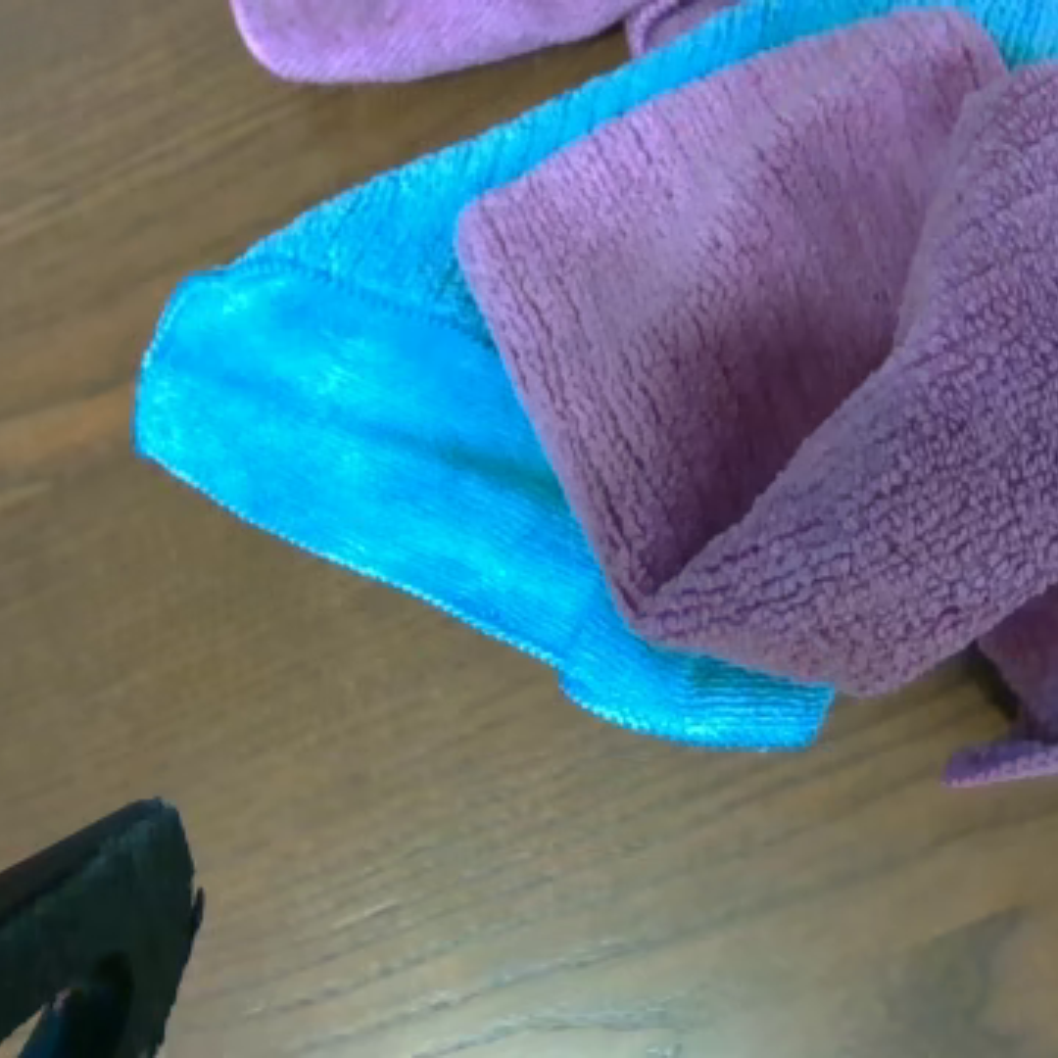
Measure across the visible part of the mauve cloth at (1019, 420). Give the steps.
Actual span ≈ 11.5 cm
Edges: (1012, 778), (1026, 70)
Span in pixels = sqrt((1026 - 1012)^2 + (778 - 70)^2) = 708 px
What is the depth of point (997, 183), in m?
0.147
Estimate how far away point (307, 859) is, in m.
0.224
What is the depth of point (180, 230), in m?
0.265
